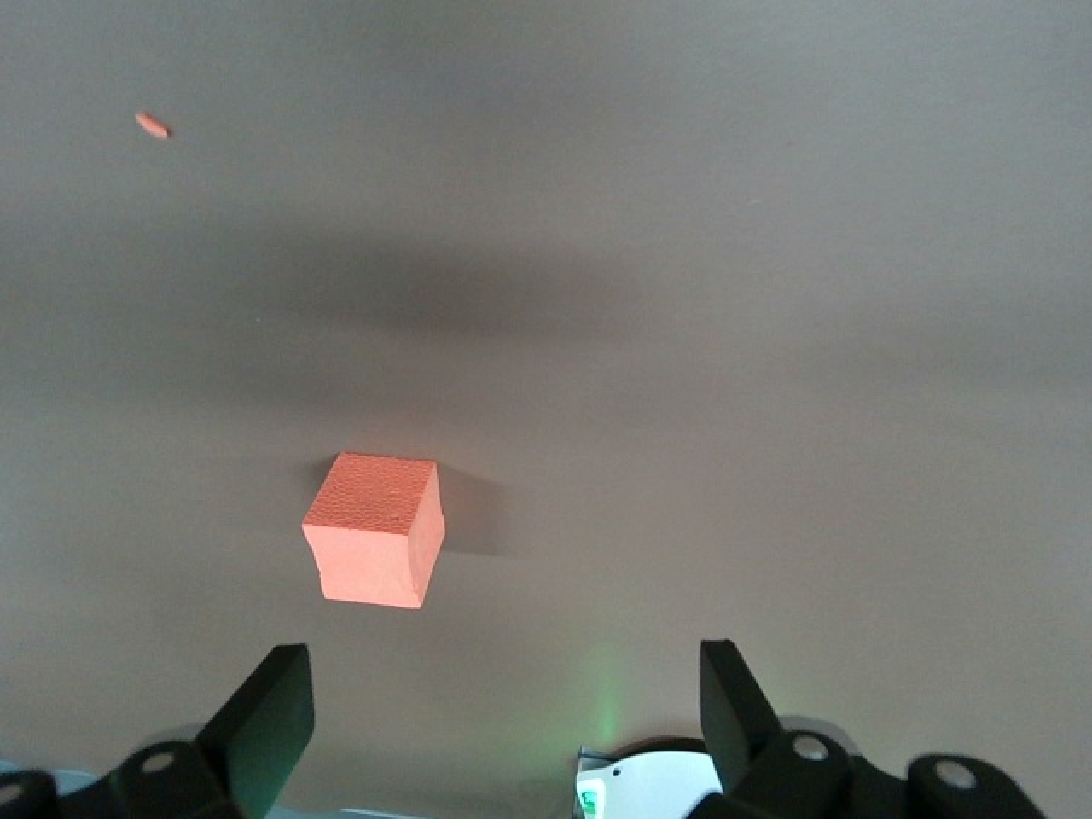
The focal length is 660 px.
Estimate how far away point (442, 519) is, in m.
0.423
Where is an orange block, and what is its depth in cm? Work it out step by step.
Location: (372, 524)
Edge pixels: (365, 601), (381, 457)
Span in pixels = sqrt((381 - 365)^2 + (601 - 457)^2) = 145 px
True span: about 8.5 cm
Depth = focal length * true span / span in pixels = 660 * 8.5 / 145 = 38.7 cm
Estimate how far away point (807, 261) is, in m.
0.293
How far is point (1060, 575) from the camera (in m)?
0.387
